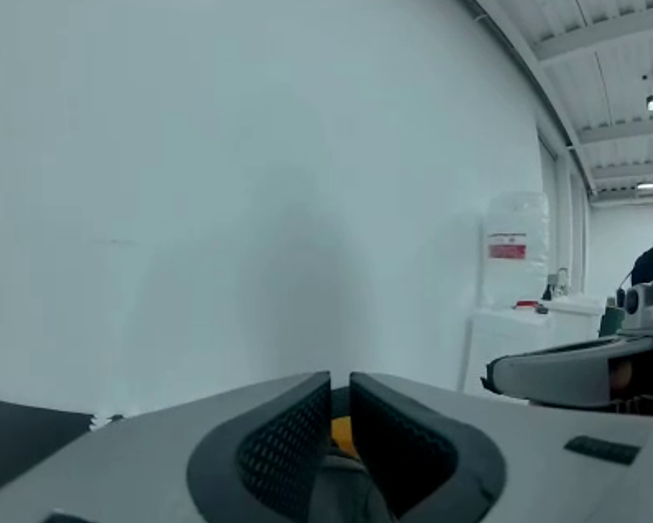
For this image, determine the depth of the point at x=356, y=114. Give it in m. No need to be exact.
0.66 m

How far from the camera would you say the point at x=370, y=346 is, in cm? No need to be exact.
72 cm

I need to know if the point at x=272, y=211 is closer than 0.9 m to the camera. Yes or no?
yes

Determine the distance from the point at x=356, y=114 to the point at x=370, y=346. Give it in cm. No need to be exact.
70 cm

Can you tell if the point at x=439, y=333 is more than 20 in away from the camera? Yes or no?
yes

